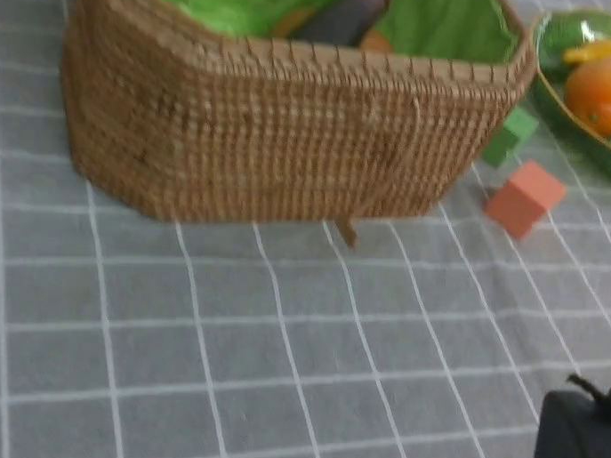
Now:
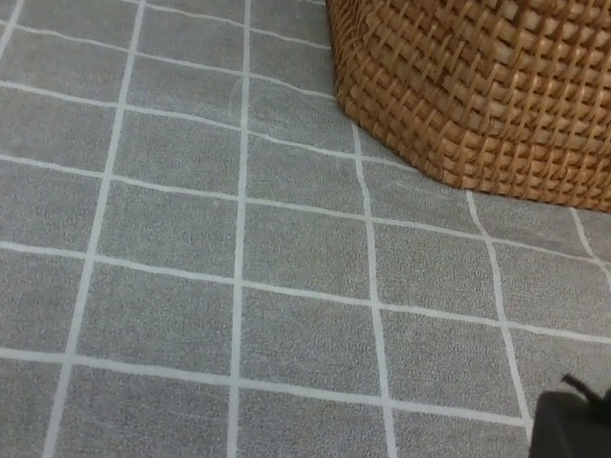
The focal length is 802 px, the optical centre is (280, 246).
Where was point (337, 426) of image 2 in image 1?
[78, 416]
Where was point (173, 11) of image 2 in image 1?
out of view
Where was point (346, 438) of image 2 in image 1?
[84, 423]
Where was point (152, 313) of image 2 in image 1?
out of view
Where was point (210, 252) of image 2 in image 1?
out of view
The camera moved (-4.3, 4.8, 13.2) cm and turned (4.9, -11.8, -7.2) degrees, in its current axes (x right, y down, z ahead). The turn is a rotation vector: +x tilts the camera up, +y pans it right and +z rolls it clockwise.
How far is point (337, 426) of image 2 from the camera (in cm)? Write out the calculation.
In image 1: (78, 416)
Lens distortion: small
Corrected for the turn = (78, 416) rotated by (-4.9, 11.8, 7.2) degrees = (221, 466)
Shift in x = 221 - 337 = -116 px
Pixels from centre = 221 - 280 = -59 px
Depth = (focal length * move right - pixels from centre * move ahead) / shift = (802 * (-4.3) - (-59) * 13.2) / (-116) = (-3448.6 - (-778.8)) / (-116) = -2669.8 / (-116) = 23.0 cm
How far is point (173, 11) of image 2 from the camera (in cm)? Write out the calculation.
In image 1: out of view, so can't triangulate
Depth ≈ 36.4 cm
